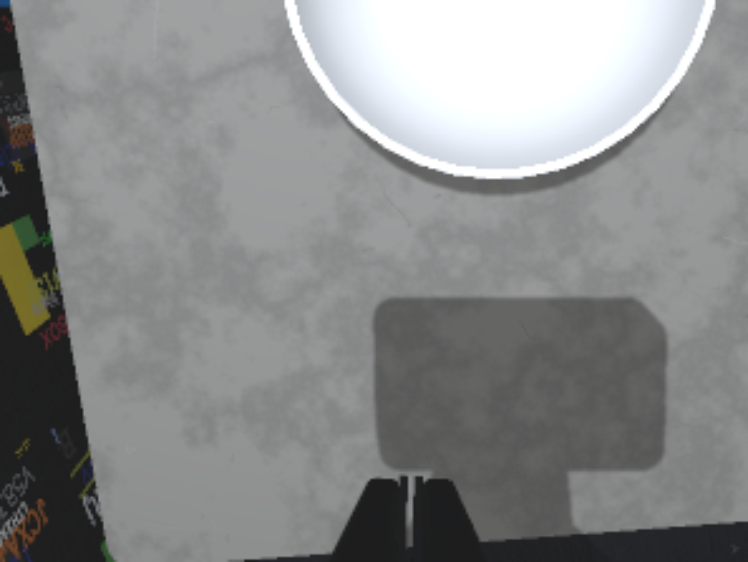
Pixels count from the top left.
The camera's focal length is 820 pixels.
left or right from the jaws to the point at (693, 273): Right
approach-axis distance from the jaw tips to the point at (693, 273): 0.22 m
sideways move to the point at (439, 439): Right: 0.01 m
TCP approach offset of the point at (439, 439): 0.22 m
